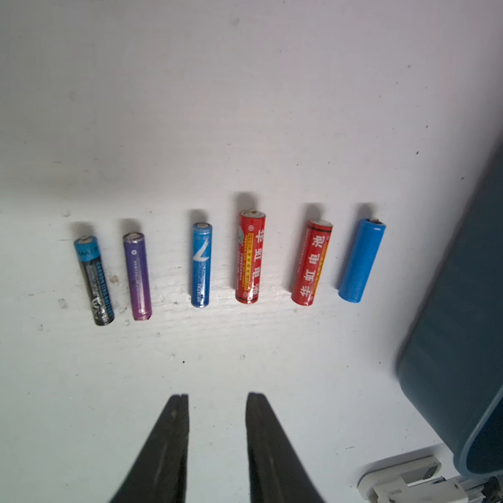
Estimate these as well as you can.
<question>From fingertips to the purple battery near x=133, y=239, what's the distance? Roughly is fine. Spell it out.</question>
<answer>seventy-six millimetres</answer>
<question>What's the approach-axis offset to the blue-capped battery near x=371, y=227 from the fingertips? Roughly is fine. Spell it out.</question>
<answer>eighty-seven millimetres</answer>
<question>how much do we shift the wrist sideways to center the fingers on the blue-capped battery near x=371, y=227
Roughly is fine. Spell it out.</question>
<answer>right by eighty-six millimetres</answer>
<question>How much more must the gripper move forward for its fingers to be level with the red battery near x=317, y=231? Roughly is fine. Spell it out.</question>
<answer>seventy-seven millimetres</answer>
